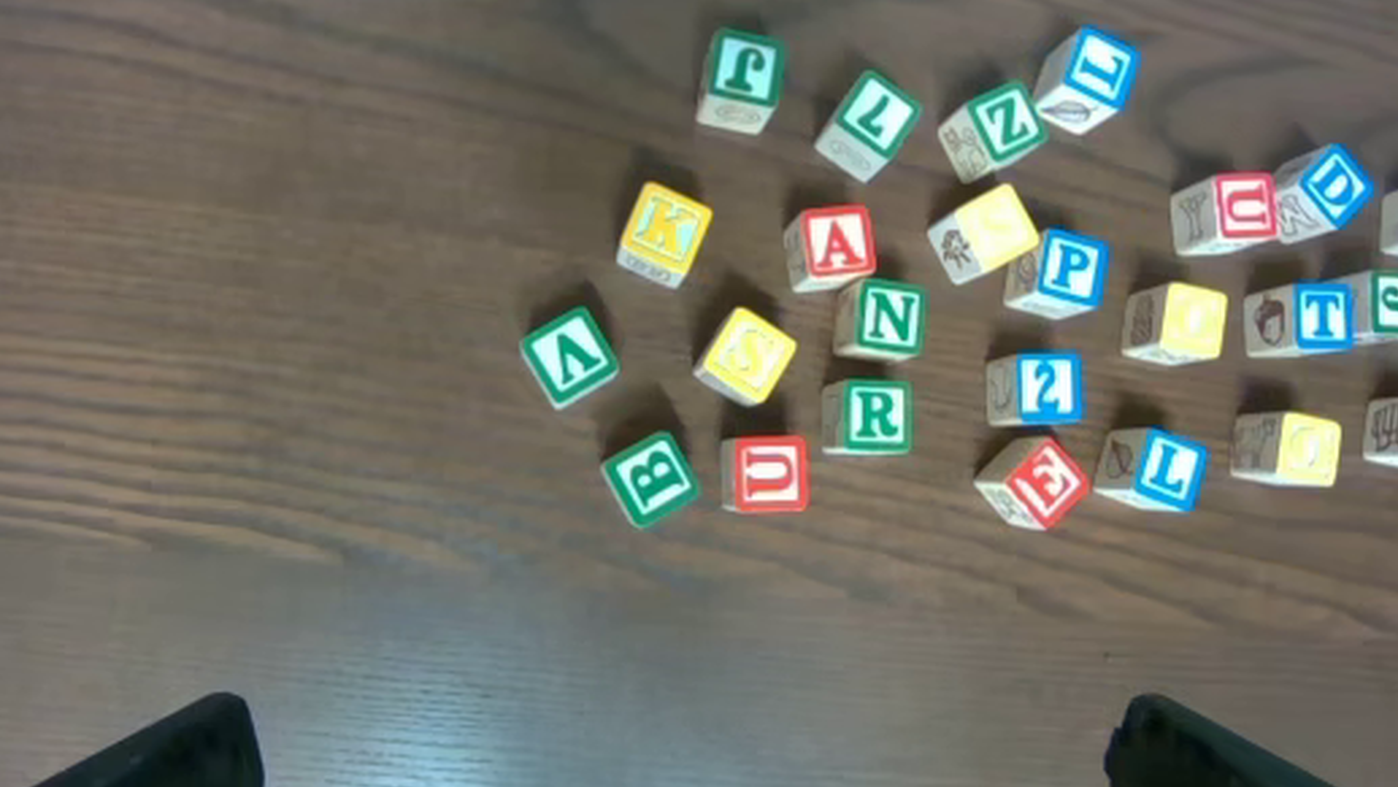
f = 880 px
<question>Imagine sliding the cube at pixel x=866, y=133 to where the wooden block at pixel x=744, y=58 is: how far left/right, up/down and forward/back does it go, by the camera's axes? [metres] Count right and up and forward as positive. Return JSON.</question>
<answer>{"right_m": -0.052, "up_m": 0.030, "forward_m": -0.006}</answer>
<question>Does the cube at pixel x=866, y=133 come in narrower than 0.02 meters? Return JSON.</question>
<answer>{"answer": false}</answer>
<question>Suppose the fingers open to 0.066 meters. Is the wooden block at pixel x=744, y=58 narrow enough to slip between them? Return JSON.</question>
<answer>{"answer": true}</answer>
